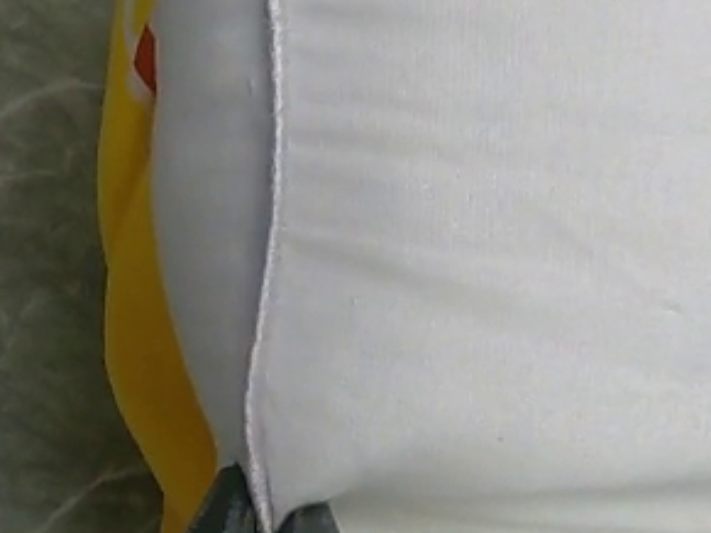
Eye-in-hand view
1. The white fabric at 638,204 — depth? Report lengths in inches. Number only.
6.7
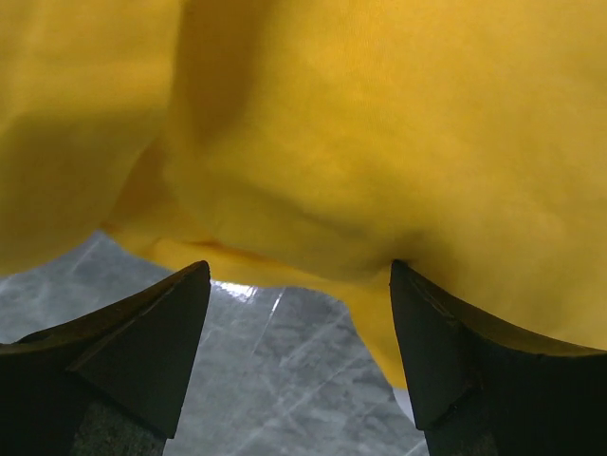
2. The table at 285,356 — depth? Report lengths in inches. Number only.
10.2
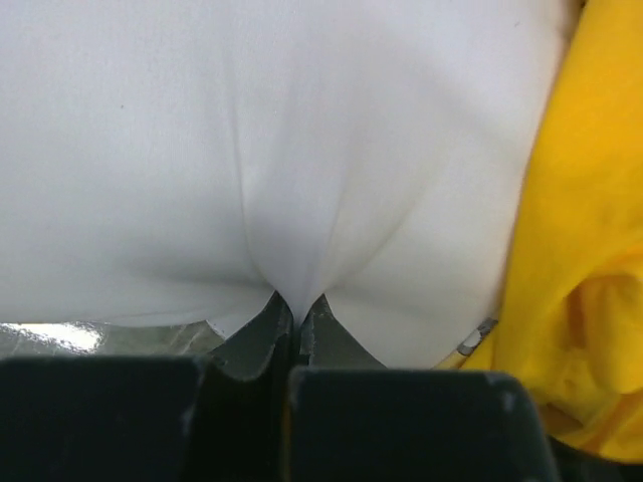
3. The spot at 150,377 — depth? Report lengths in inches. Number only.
1.3
